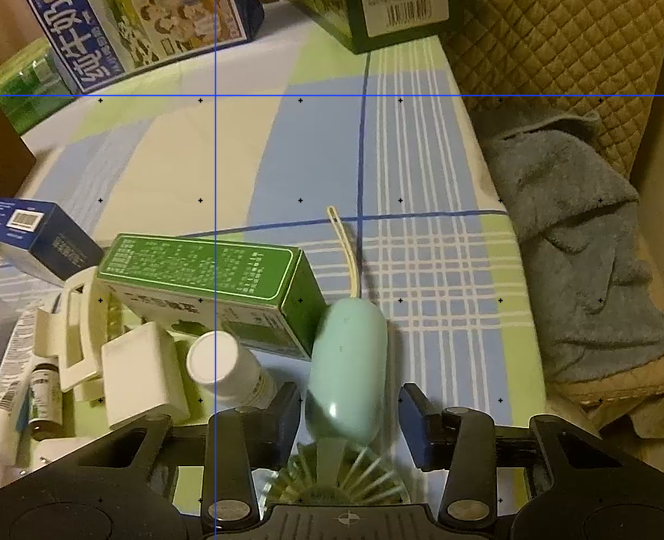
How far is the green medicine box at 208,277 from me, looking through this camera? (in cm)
17.3 centimetres
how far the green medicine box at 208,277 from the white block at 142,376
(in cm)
6.7 centimetres
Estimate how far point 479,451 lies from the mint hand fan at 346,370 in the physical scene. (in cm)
9.4 centimetres
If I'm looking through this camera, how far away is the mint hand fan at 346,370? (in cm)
16.3 centimetres
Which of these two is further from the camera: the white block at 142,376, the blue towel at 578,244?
the blue towel
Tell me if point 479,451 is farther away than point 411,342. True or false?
false
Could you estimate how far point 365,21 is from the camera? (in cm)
33.9 centimetres
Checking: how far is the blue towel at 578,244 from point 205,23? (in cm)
56.3 centimetres
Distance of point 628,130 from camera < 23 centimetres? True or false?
false
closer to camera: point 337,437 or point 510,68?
point 337,437
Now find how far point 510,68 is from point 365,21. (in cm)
29.0 centimetres
